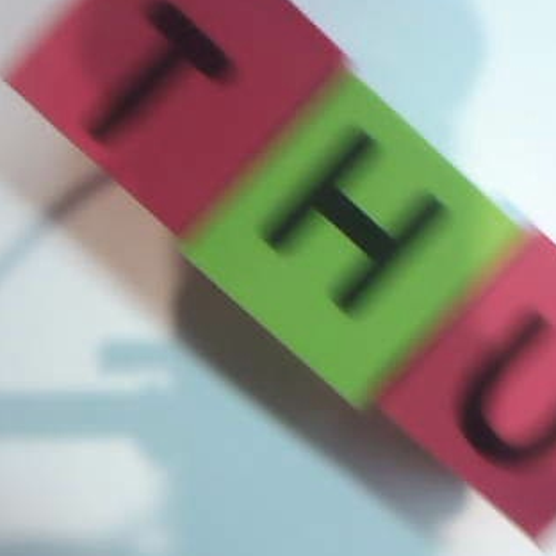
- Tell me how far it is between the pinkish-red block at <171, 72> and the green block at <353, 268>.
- 5.3 cm
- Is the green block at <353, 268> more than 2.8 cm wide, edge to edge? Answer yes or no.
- Yes
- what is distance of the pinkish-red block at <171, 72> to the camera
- 16.3 cm
